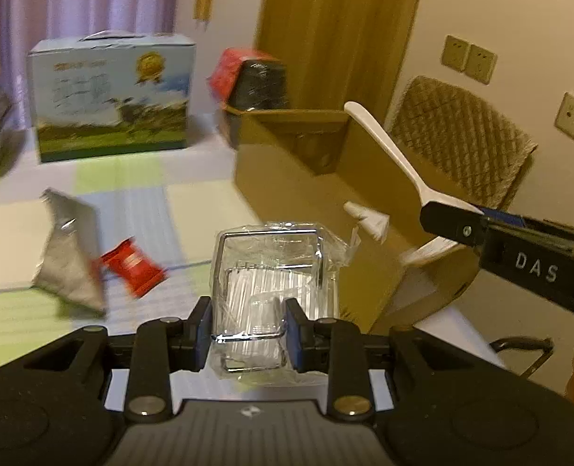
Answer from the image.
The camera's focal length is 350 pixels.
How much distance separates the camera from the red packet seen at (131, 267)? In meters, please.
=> about 0.36 m
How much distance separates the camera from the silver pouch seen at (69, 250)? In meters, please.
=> about 0.31 m
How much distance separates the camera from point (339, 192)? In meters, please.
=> about 0.62 m
